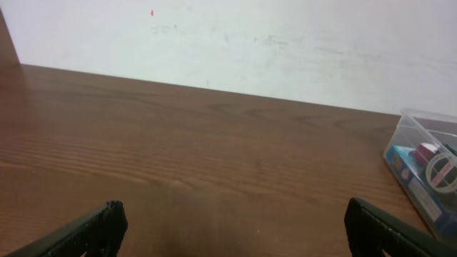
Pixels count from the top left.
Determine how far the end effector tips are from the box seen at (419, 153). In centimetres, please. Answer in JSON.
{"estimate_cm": 39.6}
